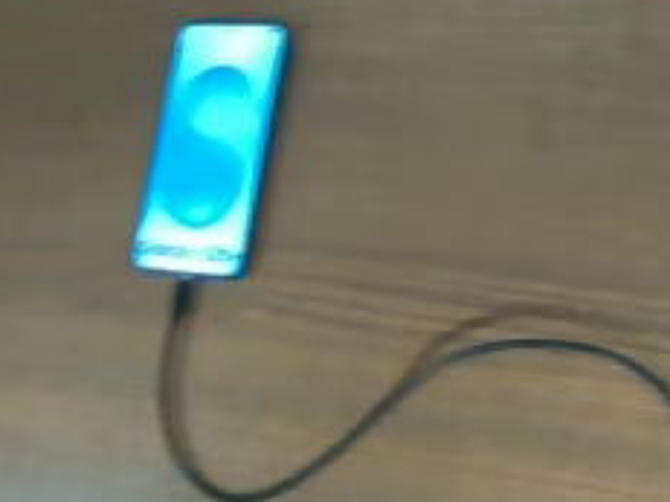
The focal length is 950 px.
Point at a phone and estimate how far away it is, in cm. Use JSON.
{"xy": [195, 230], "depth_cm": 56.0}
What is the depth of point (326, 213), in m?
0.551
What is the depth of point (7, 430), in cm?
58.2
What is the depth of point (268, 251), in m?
0.556
